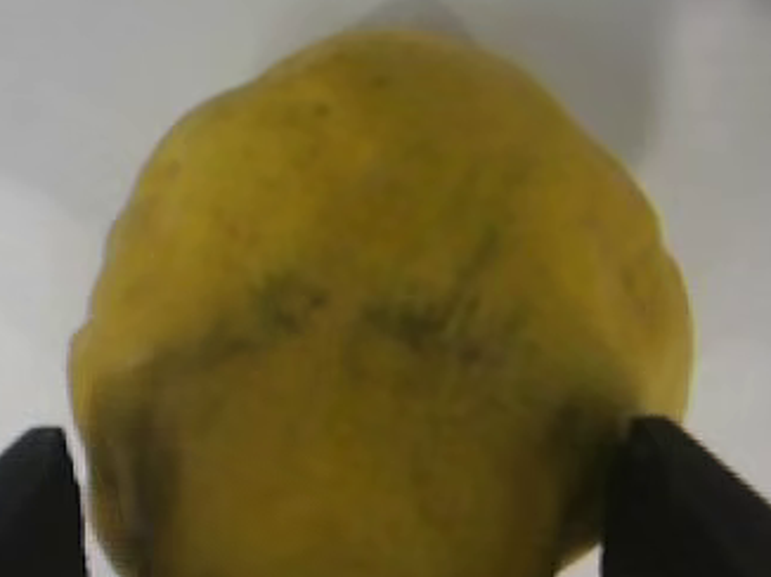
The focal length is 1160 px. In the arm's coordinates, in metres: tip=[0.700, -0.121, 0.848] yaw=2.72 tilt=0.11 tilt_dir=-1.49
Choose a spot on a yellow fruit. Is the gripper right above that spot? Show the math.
Yellow fruit: pixel (386, 303)
Where the gripper would land: (336, 455)
Gap right in the image: about 0.004 m
Gap up in the image: about 0.023 m
Image right, in the arm's axes = (cos(yaw), sin(yaw)) = (cos(2.72), sin(2.72)) = (-0.912, 0.409)
Image up, in the arm's axes = (-sin(yaw), cos(yaw)) = (-0.409, -0.912)
Move = gap right * image right + gap up * image up = 0.004 * (-0.912, 0.409) + 0.023 * (-0.409, -0.912) = (-0.013, -0.019) m
Target = tip + move = (0.700, -0.121) + (-0.013, -0.019) = (0.687, -0.140) m
Distance to move = sqrt((-0.013)^2 + (-0.019)^2) = 0.023 m
Lined up (within 0.02 m)? 0.023 >= 0.02, so no
